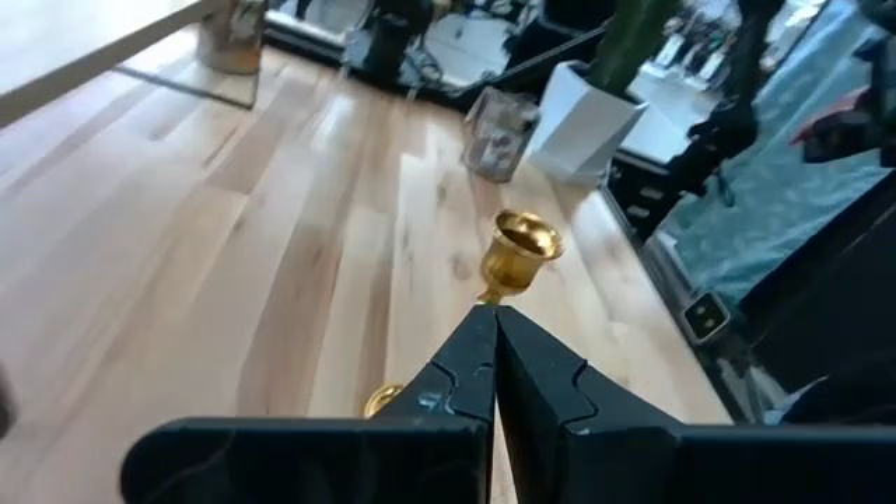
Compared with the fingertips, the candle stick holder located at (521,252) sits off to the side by 1.9 cm right.
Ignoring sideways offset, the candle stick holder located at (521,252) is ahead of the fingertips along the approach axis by 8.1 cm.
